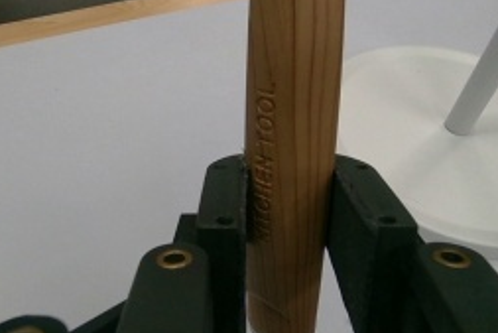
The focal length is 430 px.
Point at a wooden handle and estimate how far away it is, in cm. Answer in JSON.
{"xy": [296, 24], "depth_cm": 8.1}
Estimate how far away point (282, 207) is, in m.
0.095
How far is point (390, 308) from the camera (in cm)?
8.0
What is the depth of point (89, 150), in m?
0.299
